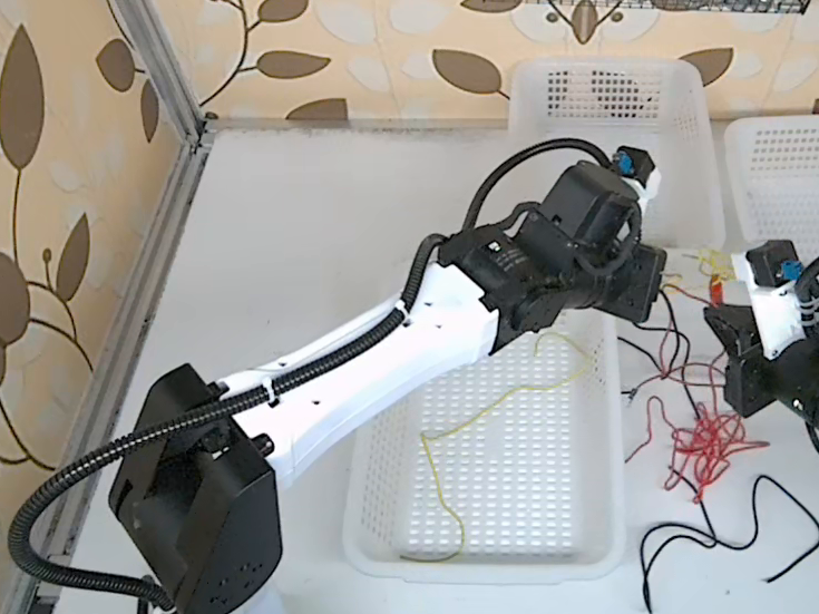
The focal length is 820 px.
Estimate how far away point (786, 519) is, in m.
0.863
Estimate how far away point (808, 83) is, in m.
1.198
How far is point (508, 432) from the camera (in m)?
0.923
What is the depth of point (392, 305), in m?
0.537
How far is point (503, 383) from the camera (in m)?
0.961
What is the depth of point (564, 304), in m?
0.611
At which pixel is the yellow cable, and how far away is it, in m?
(567, 380), 0.949 m
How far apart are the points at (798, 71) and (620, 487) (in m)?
0.684
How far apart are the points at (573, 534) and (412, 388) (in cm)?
40.7
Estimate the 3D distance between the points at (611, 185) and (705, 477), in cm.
43.4
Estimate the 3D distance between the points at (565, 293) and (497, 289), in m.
0.062
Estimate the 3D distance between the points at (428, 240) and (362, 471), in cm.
33.7
